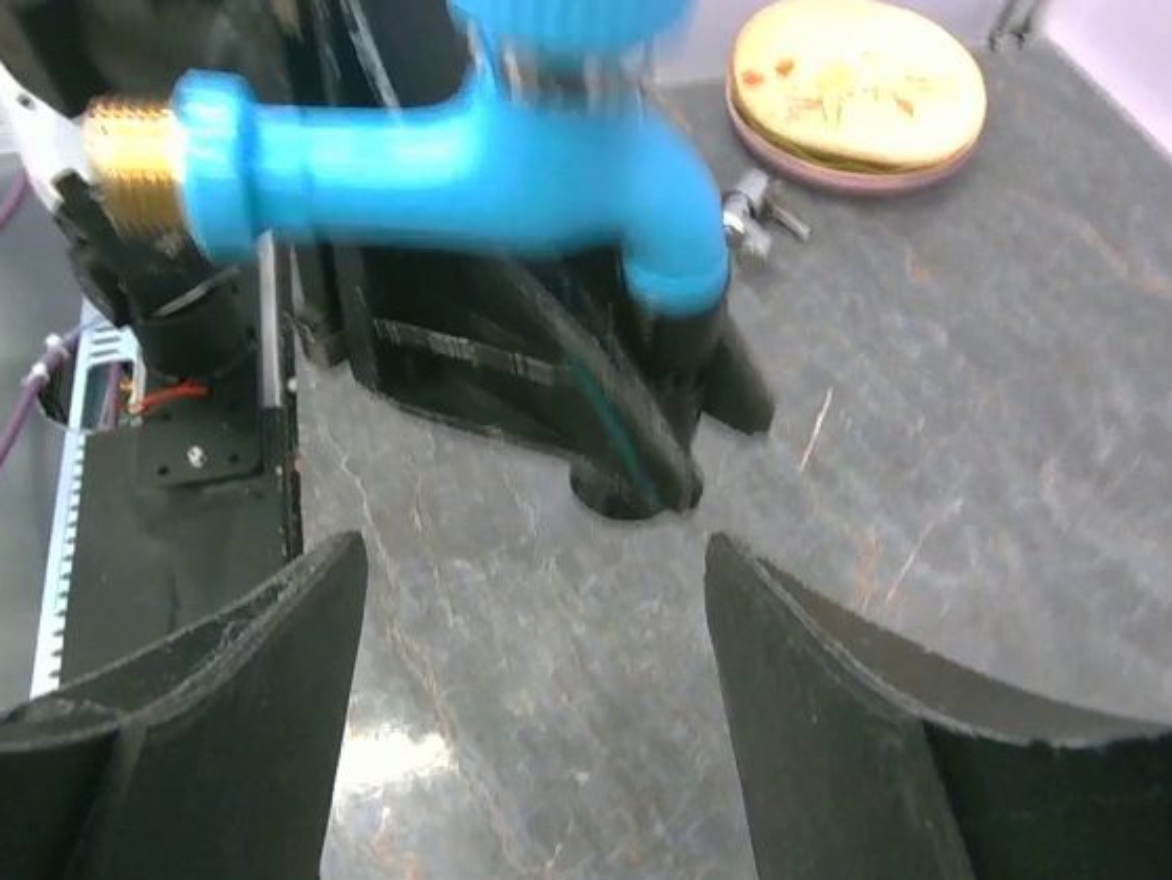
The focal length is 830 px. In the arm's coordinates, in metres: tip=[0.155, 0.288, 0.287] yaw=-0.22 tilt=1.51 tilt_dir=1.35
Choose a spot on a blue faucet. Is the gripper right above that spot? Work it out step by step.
Blue faucet: at (512, 169)
Spot straight below the gripper: (536, 852)
Gap right in the image: about -0.004 m
Gap up in the image: about 0.042 m
Image right, in the arm's axes = (cos(yaw), sin(yaw)) = (cos(-0.22), sin(-0.22)) = (0.976, -0.218)
Image up, in the arm's axes = (-sin(yaw), cos(yaw)) = (0.218, 0.976)
Move = gap right * image right + gap up * image up = -0.004 * (0.976, -0.218) + 0.042 * (0.218, 0.976) = (0.005, 0.042) m
Target = tip + move = (0.155, 0.288) + (0.005, 0.042) = (0.160, 0.330) m
Distance to move = sqrt(0.005^2 + 0.042^2) = 0.042 m
Lined up (within 0.02 m)? 0.042 >= 0.02, so no
